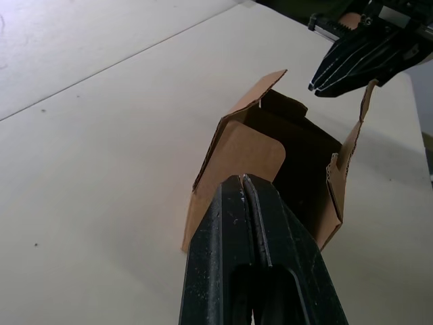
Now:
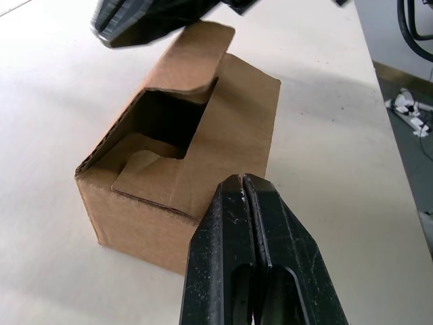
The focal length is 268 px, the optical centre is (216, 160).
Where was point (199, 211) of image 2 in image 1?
hidden
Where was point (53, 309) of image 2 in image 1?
[145, 291]
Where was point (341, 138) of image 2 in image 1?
[387, 199]
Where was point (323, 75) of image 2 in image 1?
[375, 138]
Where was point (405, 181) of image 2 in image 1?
out of view
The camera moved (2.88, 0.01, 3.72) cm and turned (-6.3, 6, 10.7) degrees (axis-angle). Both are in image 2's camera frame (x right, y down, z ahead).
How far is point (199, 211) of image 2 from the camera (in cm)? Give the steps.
Match in image 1: hidden, so can't triangulate
Depth by eye ≈ 8.8 cm
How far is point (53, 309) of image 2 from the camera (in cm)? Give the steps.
Match in image 1: (145, 291)
Lens distortion: small
Corrected for the turn = (145, 291) rotated by (6.3, -6, -10.7) degrees = (141, 272)
Disparity in x = 141 - 53 = 88 px
Pixels from centre = 141 - 216 = -75 px
Depth = (focal length · move right - pixels from centre · move ahead) / disparity = (268 · 2.88 - (-75) · 3.72) / 88 = (771.84 - (-279)) / 88 = 1050.84 / 88 = 11.9 cm
